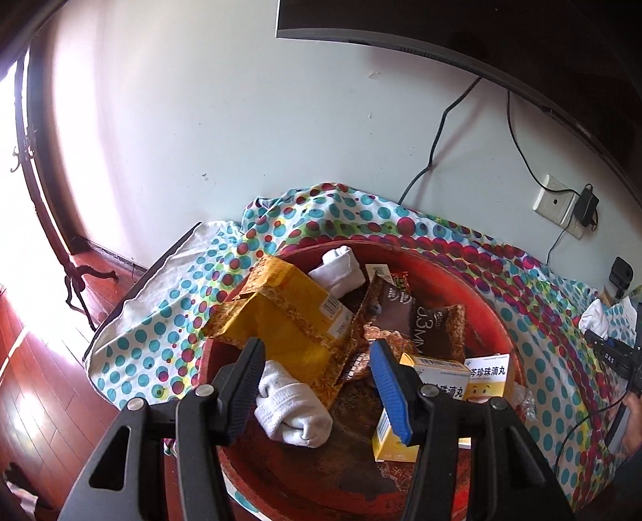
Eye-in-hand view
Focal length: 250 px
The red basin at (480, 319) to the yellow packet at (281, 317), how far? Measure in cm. approx. 24.4 cm
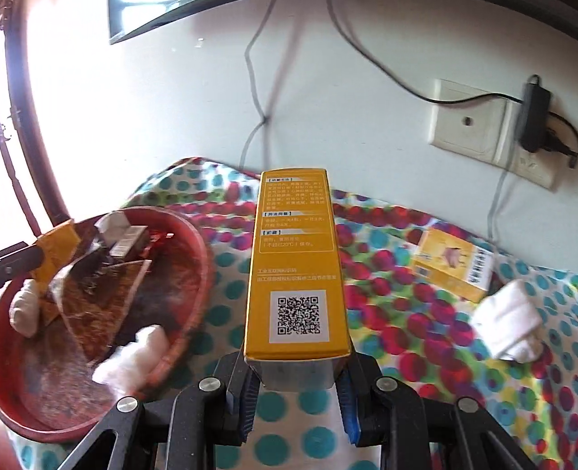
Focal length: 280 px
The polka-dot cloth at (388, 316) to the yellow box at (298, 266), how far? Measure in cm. approx. 18.9 cm
